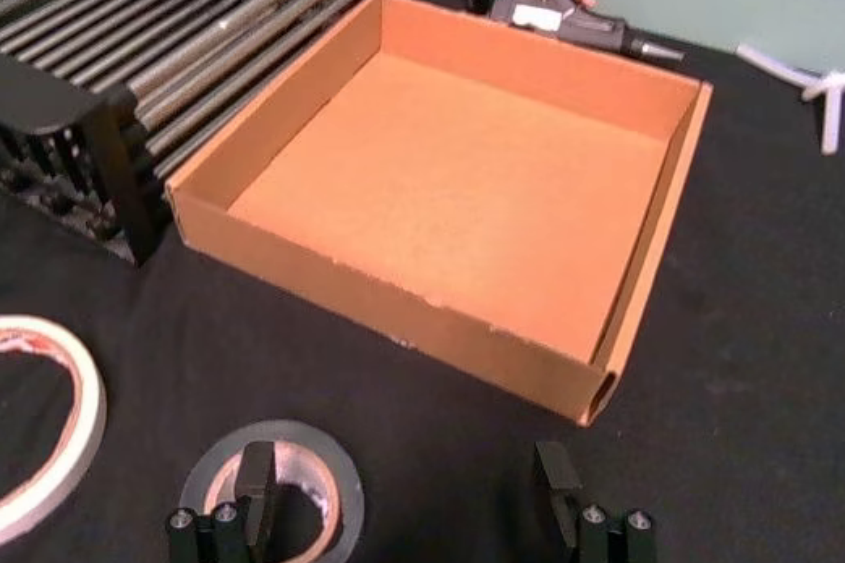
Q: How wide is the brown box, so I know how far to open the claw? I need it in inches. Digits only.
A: 7.9
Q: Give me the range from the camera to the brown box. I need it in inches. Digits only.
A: 13.3
